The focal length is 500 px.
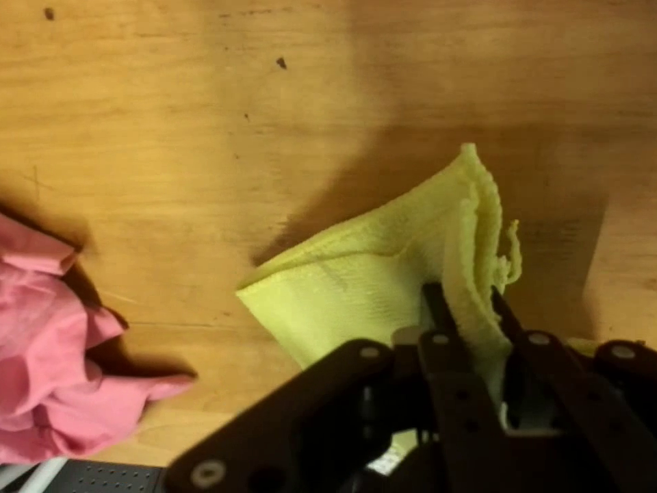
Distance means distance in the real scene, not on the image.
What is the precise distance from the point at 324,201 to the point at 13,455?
0.26 metres

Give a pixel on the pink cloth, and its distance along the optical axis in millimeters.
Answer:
(6,342), 266 millimeters

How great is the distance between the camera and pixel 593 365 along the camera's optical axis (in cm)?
11.9

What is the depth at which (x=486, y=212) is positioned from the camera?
0.518ft

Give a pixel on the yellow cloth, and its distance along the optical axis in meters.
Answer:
(341, 295), 0.205 meters

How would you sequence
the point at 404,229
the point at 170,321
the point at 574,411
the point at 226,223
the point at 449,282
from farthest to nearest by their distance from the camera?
the point at 170,321 > the point at 226,223 > the point at 404,229 > the point at 449,282 > the point at 574,411

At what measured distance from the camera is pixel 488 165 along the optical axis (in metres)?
0.20

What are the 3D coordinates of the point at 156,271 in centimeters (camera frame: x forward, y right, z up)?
(27.4, -9.0, -1.3)

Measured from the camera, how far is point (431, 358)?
11.6 centimetres

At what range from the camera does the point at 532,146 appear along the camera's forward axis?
0.622 feet

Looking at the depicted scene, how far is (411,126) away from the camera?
19.7cm

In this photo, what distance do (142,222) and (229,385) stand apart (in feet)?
0.39

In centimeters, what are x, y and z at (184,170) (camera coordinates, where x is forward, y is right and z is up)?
(23.3, -6.5, 3.4)

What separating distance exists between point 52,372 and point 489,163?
0.828 ft

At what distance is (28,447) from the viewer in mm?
333

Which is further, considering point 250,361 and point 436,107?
point 250,361

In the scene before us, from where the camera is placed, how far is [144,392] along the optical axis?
296mm

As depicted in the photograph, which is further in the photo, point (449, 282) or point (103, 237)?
point (103, 237)

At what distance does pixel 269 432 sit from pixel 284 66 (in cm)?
14.5
